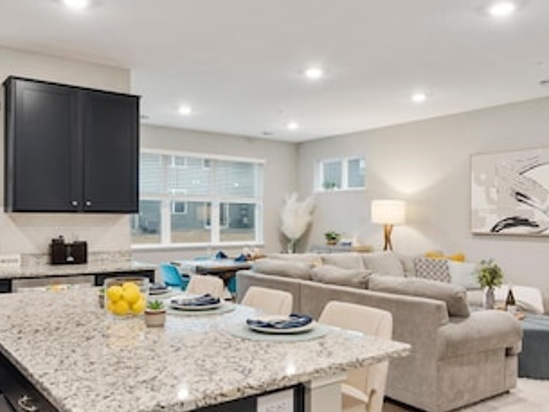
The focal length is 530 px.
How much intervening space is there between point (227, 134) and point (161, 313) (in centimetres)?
685

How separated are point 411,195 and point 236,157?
2.89 metres

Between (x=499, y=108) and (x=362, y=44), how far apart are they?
309 cm

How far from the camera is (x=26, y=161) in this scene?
414 centimetres

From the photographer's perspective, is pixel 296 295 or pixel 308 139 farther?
pixel 308 139

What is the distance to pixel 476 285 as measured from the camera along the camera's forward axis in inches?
242

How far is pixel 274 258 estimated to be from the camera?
576 cm

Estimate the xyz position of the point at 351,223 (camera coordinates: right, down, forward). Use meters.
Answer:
(1.24, 0.31, 8.64)

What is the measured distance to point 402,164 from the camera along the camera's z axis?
25.8 feet

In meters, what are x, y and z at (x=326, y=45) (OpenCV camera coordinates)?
(0.42, -1.30, 4.46)

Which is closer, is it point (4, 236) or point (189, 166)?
point (4, 236)

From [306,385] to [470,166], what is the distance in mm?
6046

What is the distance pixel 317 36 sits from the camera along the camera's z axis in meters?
4.25

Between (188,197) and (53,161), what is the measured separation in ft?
13.4

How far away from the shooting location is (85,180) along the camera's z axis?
14.5 feet

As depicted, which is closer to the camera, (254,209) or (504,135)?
(504,135)

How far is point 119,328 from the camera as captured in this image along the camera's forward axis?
199cm

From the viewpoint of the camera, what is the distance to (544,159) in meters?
6.19

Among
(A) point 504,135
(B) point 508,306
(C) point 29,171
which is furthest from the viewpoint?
(A) point 504,135

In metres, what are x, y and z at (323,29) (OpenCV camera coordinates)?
(0.36, -1.32, 4.09)

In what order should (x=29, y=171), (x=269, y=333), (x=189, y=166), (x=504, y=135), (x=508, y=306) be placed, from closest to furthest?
(x=269, y=333) → (x=29, y=171) → (x=508, y=306) → (x=504, y=135) → (x=189, y=166)

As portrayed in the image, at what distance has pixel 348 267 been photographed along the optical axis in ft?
20.7

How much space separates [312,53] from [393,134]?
3654mm
